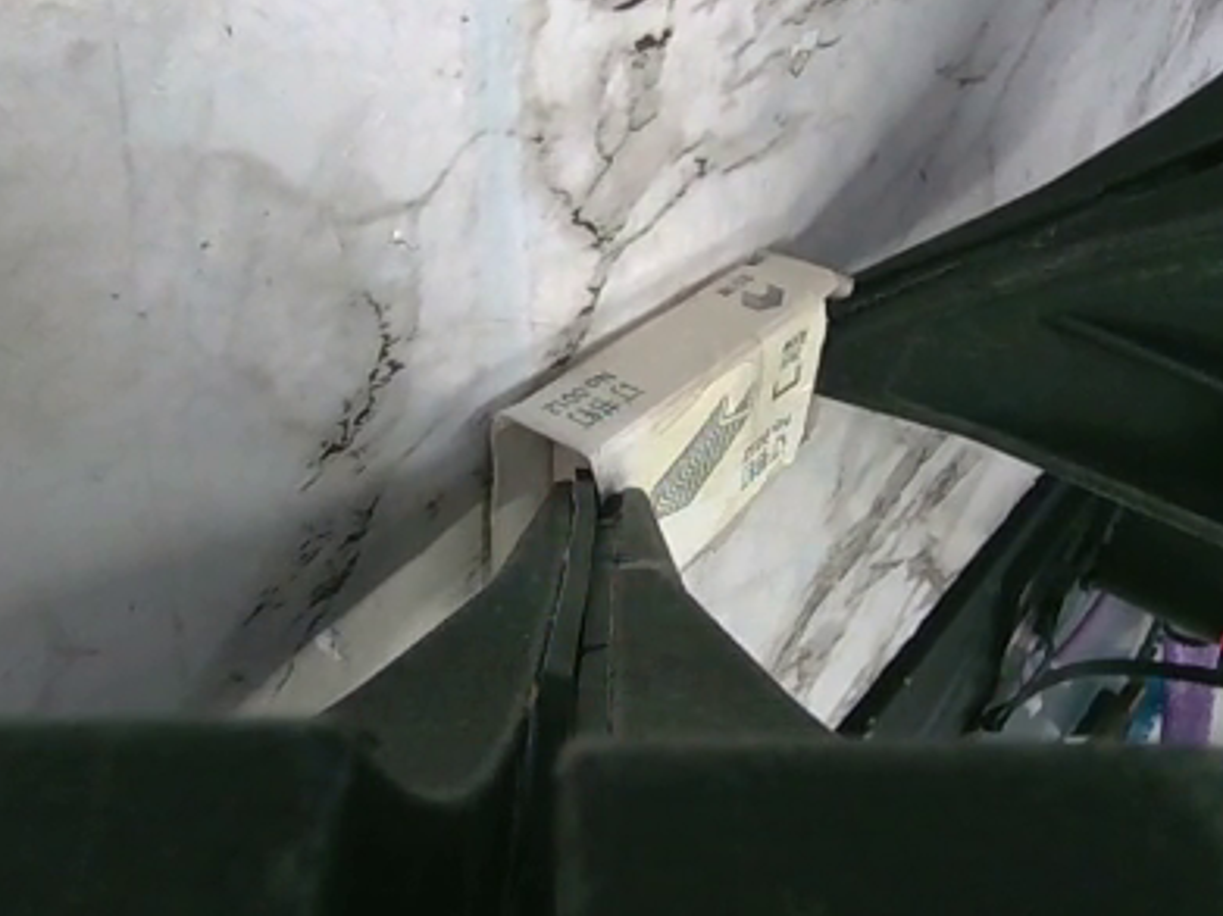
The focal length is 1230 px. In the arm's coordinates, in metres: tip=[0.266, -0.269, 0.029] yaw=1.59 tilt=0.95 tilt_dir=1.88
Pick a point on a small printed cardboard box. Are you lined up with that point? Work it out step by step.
Small printed cardboard box: at (683, 414)
Going straight down, the gripper lands at: (510, 465)
Offset right in the picture ≈ 0.016 m
Offset up in the picture ≈ 0.006 m
Picture right, in the arm's axes = (cos(yaw), sin(yaw)) = (cos(1.59), sin(1.59)) = (-0.019, 1.000)
Picture up, in the arm's axes = (-sin(yaw), cos(yaw)) = (-1.000, -0.019)
Move = offset right * picture right + offset up * picture up = 0.016 * (-0.019, 1.000) + 0.006 * (-1.000, -0.019) = (-0.006, 0.016) m
Target = tip + move = (0.266, -0.269) + (-0.006, 0.016) = (0.260, -0.253) m
Length of the move = sqrt((-0.006)^2 + 0.016^2) = 0.017 m
Lined up (within 0.02 m)? 0.017 < 0.02, so yes
